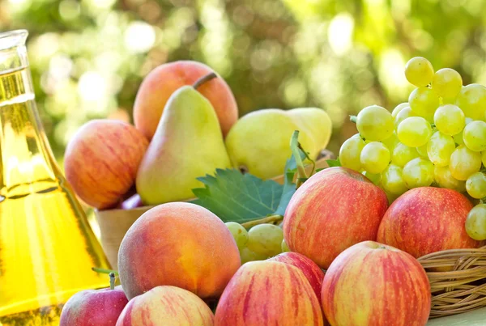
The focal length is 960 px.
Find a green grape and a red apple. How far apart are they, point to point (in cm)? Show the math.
Green grape: pixel (375, 123), depth ≈ 59.8 cm
Red apple: pixel (333, 214), depth ≈ 56.8 cm
Gap in the image plane ≈ 6.2 cm
Depth gap = 59.8 − 56.8 = 3.0 cm
Distance = √(gap in the image plane² + depth gap²) = √(6.2² + 3.0²) = 6.9 cm
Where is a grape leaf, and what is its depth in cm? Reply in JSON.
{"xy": [238, 196], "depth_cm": 71.8}
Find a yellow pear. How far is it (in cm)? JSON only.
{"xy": [181, 149], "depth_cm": 80.5}
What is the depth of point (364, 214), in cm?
57.1
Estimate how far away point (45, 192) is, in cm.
69.2
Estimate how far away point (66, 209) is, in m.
0.704
